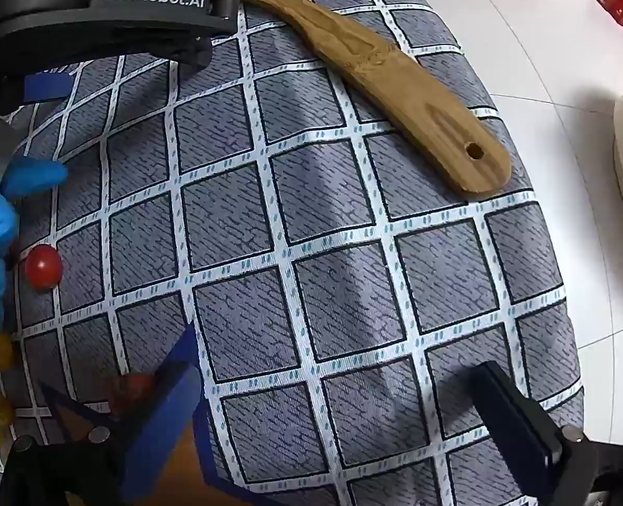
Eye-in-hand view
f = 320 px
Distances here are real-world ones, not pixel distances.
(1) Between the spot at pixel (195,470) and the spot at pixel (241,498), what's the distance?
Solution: 0.9 inches
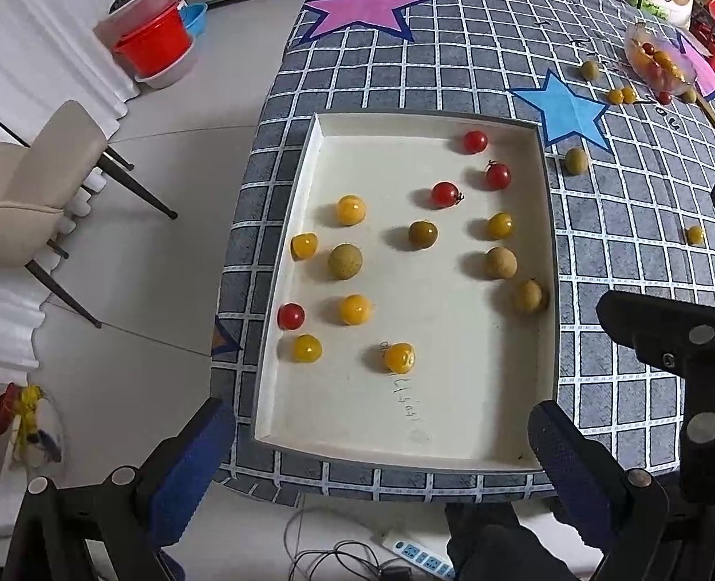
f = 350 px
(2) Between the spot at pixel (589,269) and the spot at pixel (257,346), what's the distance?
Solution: 11.3 inches
